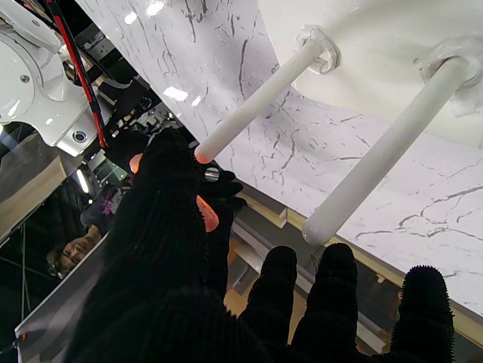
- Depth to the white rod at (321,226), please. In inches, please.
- 3.6 in
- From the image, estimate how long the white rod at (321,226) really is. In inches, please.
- 3.5 in
